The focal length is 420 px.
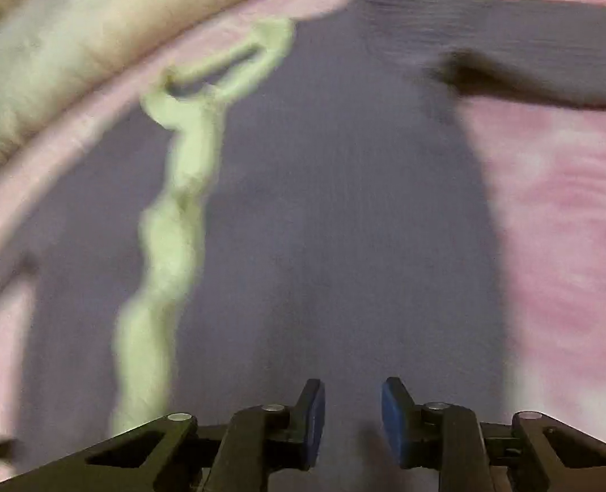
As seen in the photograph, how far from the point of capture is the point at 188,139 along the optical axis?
16.36 inches

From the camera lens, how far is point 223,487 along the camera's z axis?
6.1cm

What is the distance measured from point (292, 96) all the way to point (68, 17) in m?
0.732

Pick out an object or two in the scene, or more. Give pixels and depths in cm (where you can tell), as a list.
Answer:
- purple cardigan [337, 212]: 27.4 cm
- cream duvet [64, 35]: 66.5 cm
- pale green button band [172, 234]

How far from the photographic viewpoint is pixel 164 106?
48.9 centimetres

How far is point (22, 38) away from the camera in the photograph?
818mm

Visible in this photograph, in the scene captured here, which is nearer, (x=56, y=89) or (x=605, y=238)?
(x=605, y=238)

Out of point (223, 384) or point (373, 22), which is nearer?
point (223, 384)

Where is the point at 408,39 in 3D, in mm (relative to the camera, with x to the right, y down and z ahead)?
(86, -178, 323)

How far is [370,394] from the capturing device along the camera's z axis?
0.206m

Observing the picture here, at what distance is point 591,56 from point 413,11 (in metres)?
0.168

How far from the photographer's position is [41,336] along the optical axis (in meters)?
0.389

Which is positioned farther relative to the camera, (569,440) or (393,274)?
(393,274)

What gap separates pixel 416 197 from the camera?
248mm

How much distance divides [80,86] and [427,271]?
0.722 m

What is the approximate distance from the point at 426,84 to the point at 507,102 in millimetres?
60

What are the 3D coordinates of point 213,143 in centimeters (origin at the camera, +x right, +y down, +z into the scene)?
(-8.5, -9.7, 38.7)

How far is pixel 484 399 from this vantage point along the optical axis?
18.1 cm
